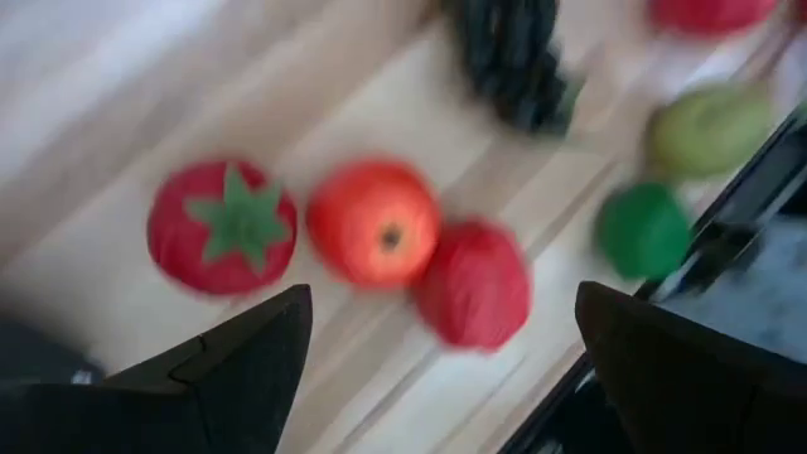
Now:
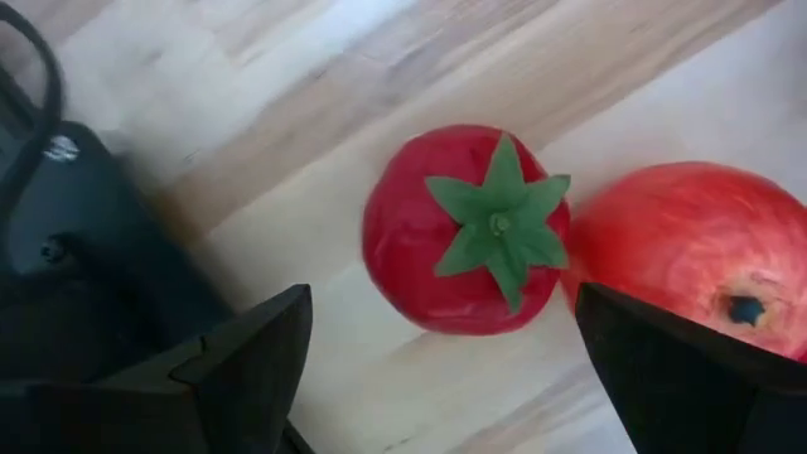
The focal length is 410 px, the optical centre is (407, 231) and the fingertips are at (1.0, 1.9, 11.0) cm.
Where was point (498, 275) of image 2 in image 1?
[247, 254]
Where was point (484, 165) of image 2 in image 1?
[222, 188]
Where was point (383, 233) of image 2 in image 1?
[163, 240]
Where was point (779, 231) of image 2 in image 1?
[403, 196]
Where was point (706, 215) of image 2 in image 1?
[368, 194]
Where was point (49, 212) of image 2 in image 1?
out of view
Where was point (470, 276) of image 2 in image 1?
[228, 258]
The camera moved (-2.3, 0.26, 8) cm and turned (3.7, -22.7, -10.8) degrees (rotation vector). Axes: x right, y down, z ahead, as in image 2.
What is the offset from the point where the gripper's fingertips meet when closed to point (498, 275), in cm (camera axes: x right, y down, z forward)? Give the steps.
In image 1: (247, 254)
Lens distortion: small
Without the rotation = (247, 254) rotated by (-3.7, 22.7, 10.8) degrees = (412, 265)
Disparity in x = 412 - 498 = -86 px
Pixels from centre = 412 - 407 = 5 px
Depth = (focal length × move right - pixels from centre × move ahead) / disparity = (410 × (-2.3) - 5 × 8) / (-86) = (-943 - 40) / (-86) = -983 / (-86) = 11.4 cm
Right of the camera = (x - centre x) × depth / focal length = (498 - 407) × 11.4 / 410 = 2.5 cm
Down from the camera = (y - centre y) × depth / focal length = (275 - 231) × 11.4 / 410 = 1.2 cm
Offset = (right, down, depth) - fingertips = (2.5, 1.2, 11.4) - (1.0, 1.9, 11.0) = (1.5, -0.7, 0.4) cm
Is that point where the fingertips would close? maybe
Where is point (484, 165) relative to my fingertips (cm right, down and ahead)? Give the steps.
In image 1: (222, 188)
Lens distortion: small
Without the rotation = (222, 188) rotated by (-3.7, 22.7, 10.8) degrees = (403, 201)
Disparity in x = 403 - 484 = -81 px
Pixels from centre = 403 - 407 = -4 px
Depth = (focal length × move right - pixels from centre × move ahead) / disparity = (410 × (-2.3) - (-4) × 8) / (-81) = (-943 - (-32)) / (-81) = -911 / (-81) = 11.2 cm
Right of the camera = (x - centre x) × depth / focal length = (484 - 407) × 11.2 / 410 = 2.1 cm
Down from the camera = (y - centre y) × depth / focal length = (165 - 231) × 11.2 / 410 = -1.8 cm
Offset = (right, down, depth) - fingertips = (2.1, -1.8, 11.2) - (1.0, 1.9, 11.0) = (1.1, -3.7, 0.2) cm
Is that point where the fingertips would close? no
